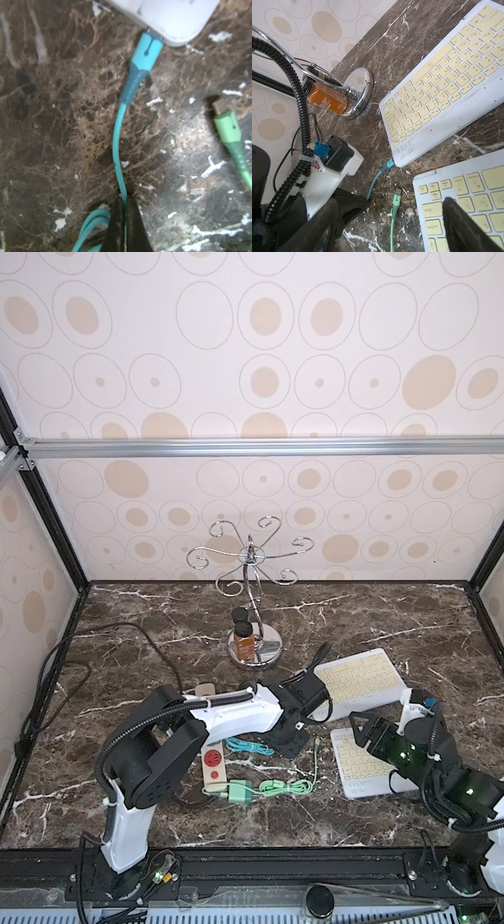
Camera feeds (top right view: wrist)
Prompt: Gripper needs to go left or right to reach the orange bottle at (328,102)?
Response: left

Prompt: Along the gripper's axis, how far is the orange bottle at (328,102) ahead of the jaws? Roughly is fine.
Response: 27 cm

